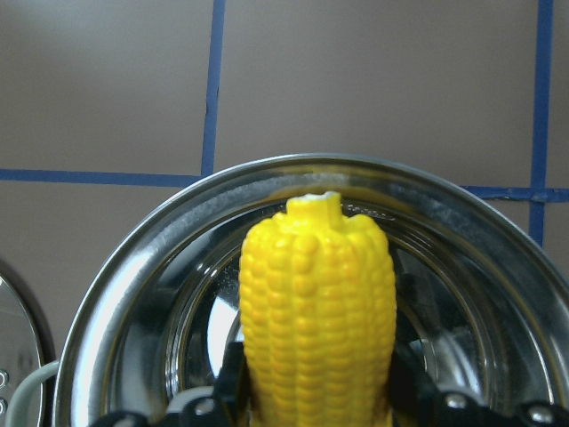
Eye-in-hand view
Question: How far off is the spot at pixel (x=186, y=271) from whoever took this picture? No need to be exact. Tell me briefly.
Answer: Roughly 22 cm from the viewpoint.

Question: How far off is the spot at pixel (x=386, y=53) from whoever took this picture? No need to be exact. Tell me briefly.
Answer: Roughly 31 cm from the viewpoint.

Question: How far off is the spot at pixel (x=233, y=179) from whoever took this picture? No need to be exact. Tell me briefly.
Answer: Roughly 19 cm from the viewpoint.

